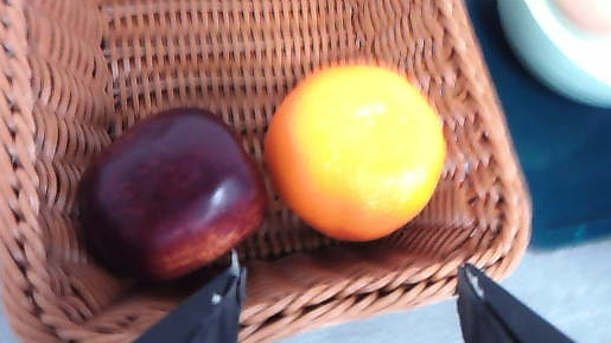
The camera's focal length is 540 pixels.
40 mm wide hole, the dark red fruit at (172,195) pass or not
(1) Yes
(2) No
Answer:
2
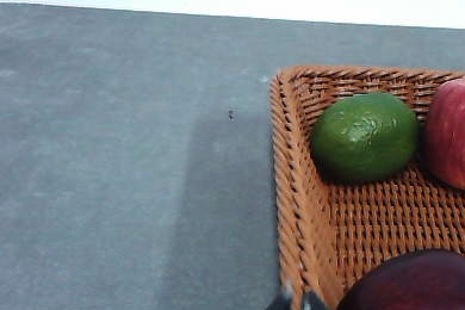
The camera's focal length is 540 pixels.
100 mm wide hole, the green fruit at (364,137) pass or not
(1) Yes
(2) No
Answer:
1
